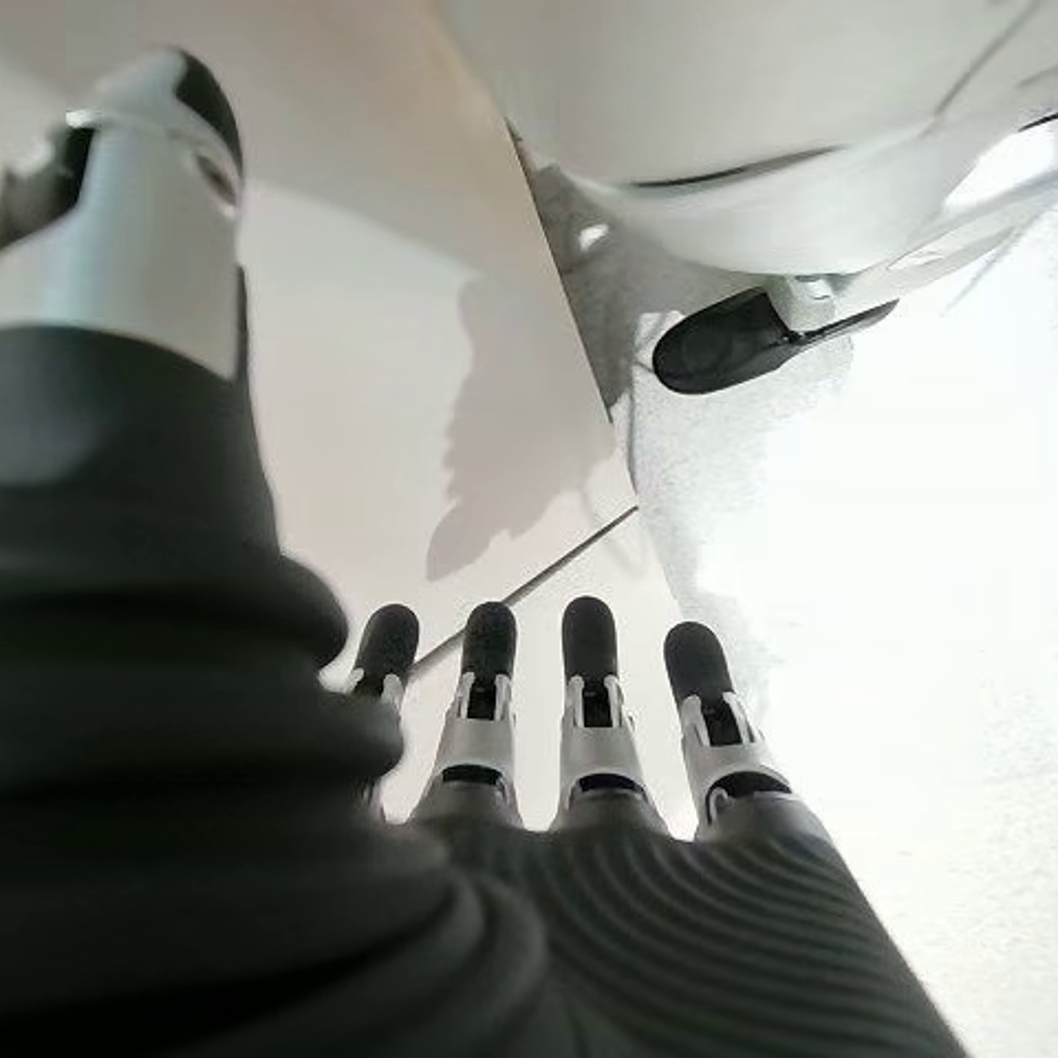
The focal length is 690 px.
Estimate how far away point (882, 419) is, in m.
0.540
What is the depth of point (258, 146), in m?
0.205
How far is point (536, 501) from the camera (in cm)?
33.2
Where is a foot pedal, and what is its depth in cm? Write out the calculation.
Position in the image: (735, 342)
Edge pixels: (754, 288), (785, 362)
Span in pixels = sqrt((785 - 754)^2 + (362 - 288)^2) = 80 px
Physical span ≈ 6.2 cm
Distance = focal length * physical span / span in pixels = 690 * 6.2 / 80 = 53.5 cm
